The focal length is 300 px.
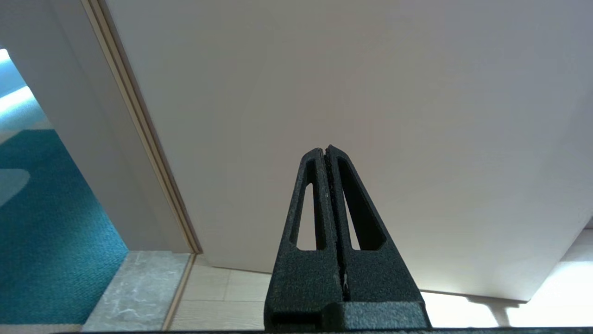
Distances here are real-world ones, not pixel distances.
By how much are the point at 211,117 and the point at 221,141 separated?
5.9 centimetres

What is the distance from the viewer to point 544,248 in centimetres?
71.1

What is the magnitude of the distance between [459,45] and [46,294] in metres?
1.37

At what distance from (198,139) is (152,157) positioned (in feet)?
0.56

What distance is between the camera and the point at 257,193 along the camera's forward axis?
0.76 m

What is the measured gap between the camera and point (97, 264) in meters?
1.07

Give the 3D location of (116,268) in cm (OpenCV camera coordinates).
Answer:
(-64.9, 33.8, 104.9)

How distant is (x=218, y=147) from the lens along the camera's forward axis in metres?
0.69

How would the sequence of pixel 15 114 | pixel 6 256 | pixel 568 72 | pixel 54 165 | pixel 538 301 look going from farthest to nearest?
pixel 15 114 > pixel 54 165 > pixel 6 256 > pixel 538 301 > pixel 568 72

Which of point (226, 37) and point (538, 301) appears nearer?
point (226, 37)

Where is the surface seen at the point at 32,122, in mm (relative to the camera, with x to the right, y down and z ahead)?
(-1744, -321, 1931)

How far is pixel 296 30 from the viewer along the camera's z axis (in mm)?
510

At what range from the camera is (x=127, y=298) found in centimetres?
91.5

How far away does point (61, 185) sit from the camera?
144.1 cm

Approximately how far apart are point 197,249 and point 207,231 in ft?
0.51

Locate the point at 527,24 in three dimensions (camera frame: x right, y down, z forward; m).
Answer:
(0.336, -0.219, 0.448)

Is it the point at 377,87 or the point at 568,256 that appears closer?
the point at 377,87

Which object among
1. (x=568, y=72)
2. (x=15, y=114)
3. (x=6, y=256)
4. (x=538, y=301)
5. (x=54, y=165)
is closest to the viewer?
(x=568, y=72)

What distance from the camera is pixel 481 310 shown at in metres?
0.84

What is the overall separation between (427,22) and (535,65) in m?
0.19

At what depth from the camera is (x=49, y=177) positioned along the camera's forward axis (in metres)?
1.51

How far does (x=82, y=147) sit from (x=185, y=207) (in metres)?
0.31

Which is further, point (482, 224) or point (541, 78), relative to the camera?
point (482, 224)
